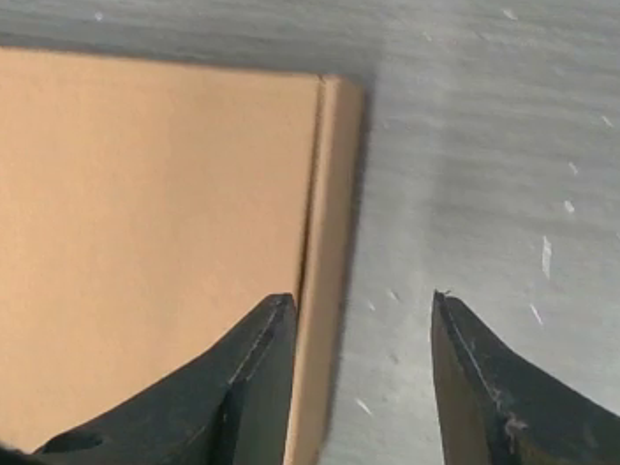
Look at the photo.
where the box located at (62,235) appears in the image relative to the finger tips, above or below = above
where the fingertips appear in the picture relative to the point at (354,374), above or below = above
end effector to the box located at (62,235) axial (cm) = 10.3
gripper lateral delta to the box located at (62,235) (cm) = 12.8 to the left
